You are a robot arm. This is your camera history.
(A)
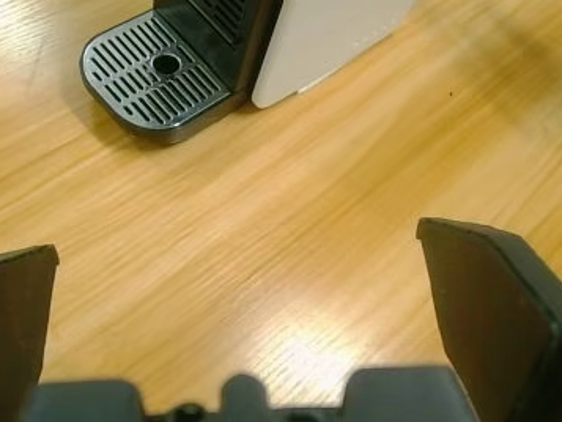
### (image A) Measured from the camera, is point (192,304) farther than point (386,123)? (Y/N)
N.

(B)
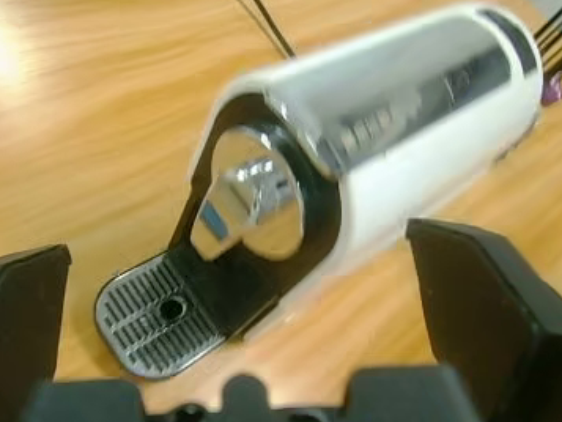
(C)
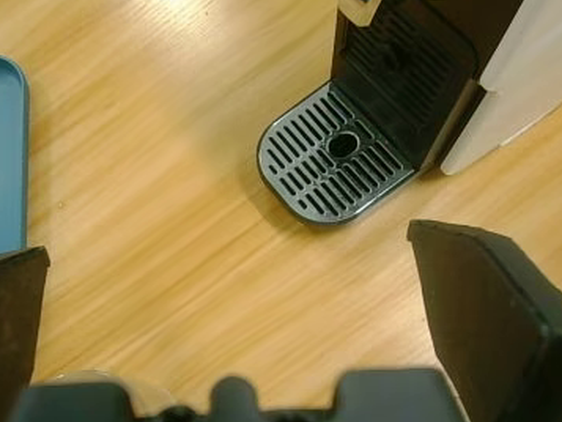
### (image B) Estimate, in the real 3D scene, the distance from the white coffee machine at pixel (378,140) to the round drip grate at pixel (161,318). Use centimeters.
20.1 centimetres.

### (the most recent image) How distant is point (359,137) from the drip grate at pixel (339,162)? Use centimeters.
2.1 centimetres.

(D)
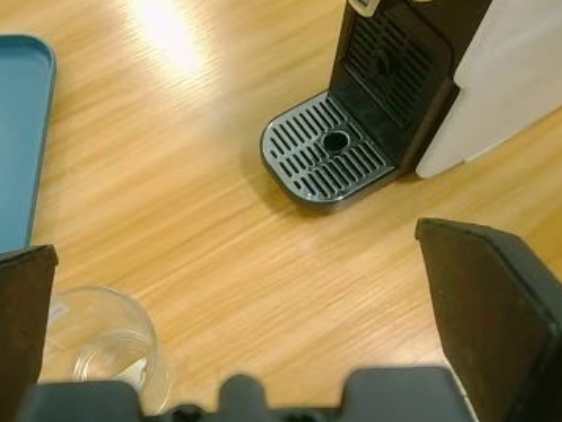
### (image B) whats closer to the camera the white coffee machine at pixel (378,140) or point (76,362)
The white coffee machine at pixel (378,140).

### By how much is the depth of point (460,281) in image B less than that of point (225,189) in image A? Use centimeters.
21.9 centimetres.

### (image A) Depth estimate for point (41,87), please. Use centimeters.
31.4 centimetres.

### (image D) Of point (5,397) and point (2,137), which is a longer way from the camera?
Point (2,137).

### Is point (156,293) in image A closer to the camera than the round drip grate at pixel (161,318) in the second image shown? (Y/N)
Y.

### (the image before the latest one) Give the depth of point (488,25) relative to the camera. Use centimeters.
19.8 centimetres.

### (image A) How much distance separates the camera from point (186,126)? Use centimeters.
31.2 centimetres.

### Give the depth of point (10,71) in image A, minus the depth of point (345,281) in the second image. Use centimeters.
-13.5 centimetres.

